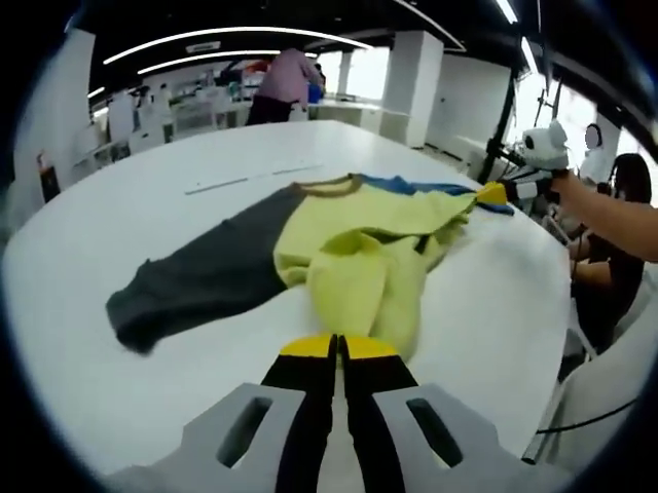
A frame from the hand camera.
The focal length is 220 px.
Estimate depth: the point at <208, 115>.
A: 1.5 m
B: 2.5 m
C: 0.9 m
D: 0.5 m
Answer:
A
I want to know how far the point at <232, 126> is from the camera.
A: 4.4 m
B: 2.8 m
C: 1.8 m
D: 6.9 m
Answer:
C
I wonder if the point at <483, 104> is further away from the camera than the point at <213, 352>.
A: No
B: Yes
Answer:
B
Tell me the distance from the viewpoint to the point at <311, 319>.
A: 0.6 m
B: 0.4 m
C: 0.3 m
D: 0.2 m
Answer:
D
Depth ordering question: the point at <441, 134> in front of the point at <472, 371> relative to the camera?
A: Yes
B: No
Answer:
B
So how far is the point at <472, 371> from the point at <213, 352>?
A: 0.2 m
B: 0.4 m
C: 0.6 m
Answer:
A
